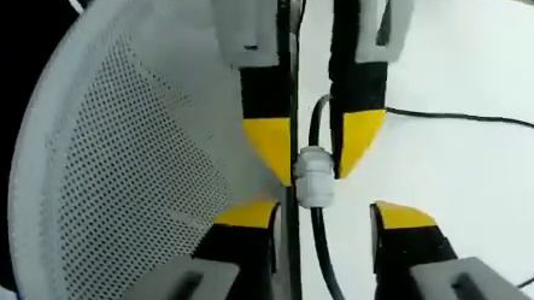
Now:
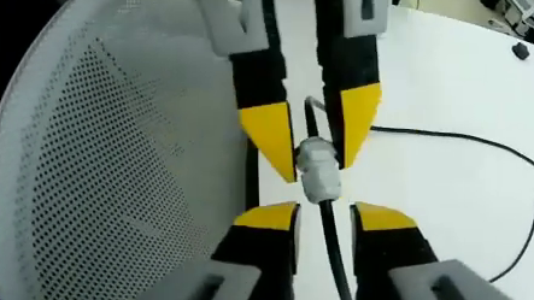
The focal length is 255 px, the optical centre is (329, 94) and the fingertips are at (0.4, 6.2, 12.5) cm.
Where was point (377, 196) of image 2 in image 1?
[411, 187]
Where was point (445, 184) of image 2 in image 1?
[486, 174]
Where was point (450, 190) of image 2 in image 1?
[491, 180]
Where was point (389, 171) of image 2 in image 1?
[425, 159]
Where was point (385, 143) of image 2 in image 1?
[420, 129]
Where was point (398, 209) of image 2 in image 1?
[418, 207]
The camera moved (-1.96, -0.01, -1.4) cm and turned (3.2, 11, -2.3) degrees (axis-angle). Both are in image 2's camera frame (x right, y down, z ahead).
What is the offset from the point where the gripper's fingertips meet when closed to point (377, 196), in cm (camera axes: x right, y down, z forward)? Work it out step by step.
Match in image 1: (411, 187)
Lens distortion: too large to triangulate
Depth ~ 29.4 cm
Right of the camera ~ 6.0 cm
Down from the camera ~ 12.7 cm
From the fingertips = (right, down, depth) - fingertips = (6.0, 12.7, 29.4) - (0.4, 6.2, 12.5) = (5.6, 6.5, 16.9) cm
Would closing now pinch that exact spot? no
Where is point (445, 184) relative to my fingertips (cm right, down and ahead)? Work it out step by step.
Match in image 1: (486, 174)
Lens distortion: too large to triangulate
Depth ~ 32.4 cm
Right of the camera ~ 16.6 cm
Down from the camera ~ 13.1 cm
From the fingertips = (right, down, depth) - fingertips = (16.6, 13.1, 32.4) - (0.4, 6.2, 12.5) = (16.2, 6.9, 19.9) cm
Would closing now pinch that exact spot? no
